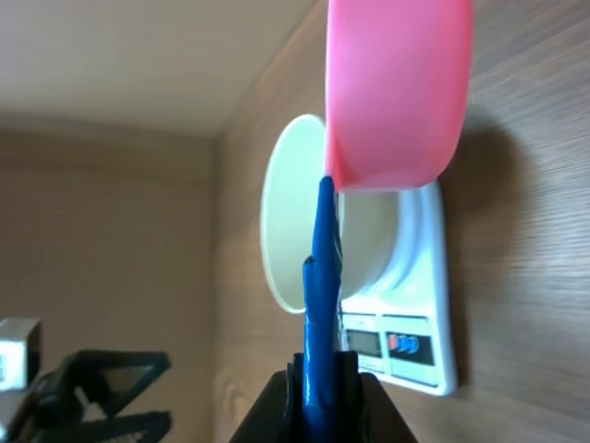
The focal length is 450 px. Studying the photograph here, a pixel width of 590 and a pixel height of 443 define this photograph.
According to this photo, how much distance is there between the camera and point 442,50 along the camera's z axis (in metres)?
0.111

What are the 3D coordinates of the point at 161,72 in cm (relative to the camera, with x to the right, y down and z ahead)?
(-23.5, -26.4, 82.2)

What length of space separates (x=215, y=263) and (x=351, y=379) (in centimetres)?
103.0

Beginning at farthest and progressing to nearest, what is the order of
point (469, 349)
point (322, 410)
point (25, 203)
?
point (25, 203) → point (469, 349) → point (322, 410)

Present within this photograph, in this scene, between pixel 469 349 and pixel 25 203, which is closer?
pixel 469 349

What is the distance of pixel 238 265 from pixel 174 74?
0.380 meters

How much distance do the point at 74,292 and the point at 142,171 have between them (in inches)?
12.01

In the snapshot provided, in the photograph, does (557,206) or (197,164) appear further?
(197,164)

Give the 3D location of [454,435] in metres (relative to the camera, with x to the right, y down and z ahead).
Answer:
(0.125, 0.167, 0.339)

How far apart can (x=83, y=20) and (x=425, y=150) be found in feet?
2.298

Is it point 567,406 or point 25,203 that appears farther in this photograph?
point 25,203

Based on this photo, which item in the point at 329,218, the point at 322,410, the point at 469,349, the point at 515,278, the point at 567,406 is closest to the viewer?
the point at 322,410

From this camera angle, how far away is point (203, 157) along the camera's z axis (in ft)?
3.693

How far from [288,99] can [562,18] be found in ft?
1.537

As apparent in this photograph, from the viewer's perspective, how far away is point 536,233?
0.279 meters

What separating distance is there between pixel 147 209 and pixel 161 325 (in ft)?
0.895

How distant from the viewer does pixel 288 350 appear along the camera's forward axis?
661 millimetres

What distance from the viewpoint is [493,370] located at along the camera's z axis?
12.08 inches

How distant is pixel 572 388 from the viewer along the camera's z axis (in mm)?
251

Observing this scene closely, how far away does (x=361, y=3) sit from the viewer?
114 mm

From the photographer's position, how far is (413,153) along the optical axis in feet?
0.392

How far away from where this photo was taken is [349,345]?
46.0 cm

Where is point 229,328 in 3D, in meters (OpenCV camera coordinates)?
(-0.136, 0.227, 0.964)
